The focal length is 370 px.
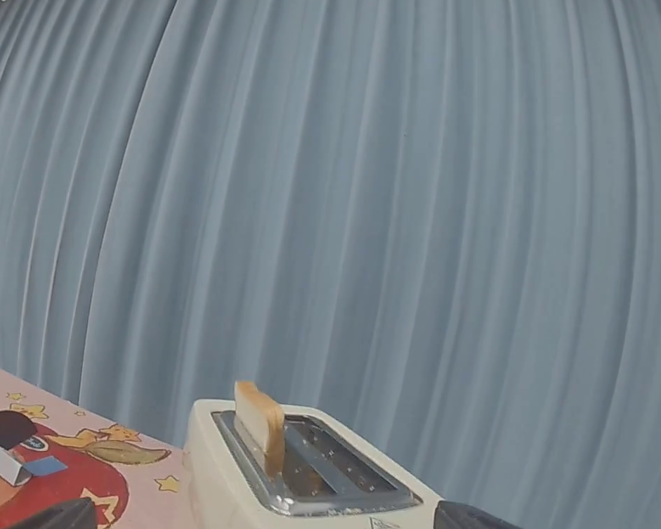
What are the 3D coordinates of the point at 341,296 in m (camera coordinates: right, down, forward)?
(0.028, 0.083, 0.951)

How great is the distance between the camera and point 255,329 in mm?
979

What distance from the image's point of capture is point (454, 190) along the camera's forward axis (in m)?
0.98

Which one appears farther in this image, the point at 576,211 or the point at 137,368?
the point at 137,368

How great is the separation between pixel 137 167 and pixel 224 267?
0.50 meters

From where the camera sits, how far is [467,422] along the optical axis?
85.8 centimetres

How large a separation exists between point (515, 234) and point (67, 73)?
6.198 feet

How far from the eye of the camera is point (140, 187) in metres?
1.14

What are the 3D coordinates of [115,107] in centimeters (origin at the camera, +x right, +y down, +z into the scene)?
(-79.3, -63.5, 122.1)

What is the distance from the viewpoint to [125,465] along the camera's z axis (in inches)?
14.94

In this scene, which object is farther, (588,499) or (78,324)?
(78,324)

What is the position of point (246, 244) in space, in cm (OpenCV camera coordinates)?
(-24.3, -6.1, 104.9)

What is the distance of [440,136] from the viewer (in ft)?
3.23

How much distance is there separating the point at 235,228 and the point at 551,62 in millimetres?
1074

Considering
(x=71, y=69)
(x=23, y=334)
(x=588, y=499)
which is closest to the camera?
(x=588, y=499)

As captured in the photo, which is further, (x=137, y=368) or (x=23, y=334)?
(x=23, y=334)

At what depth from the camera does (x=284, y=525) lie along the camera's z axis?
0.426ft

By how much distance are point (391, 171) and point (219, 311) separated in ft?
2.08

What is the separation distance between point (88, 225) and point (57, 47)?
1.08 meters

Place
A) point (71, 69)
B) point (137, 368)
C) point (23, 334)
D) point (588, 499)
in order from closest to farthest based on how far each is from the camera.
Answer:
1. point (588, 499)
2. point (137, 368)
3. point (23, 334)
4. point (71, 69)

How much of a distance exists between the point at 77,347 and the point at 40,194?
725mm

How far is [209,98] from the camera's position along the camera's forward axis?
1.15 m

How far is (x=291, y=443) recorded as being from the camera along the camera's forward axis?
0.737ft
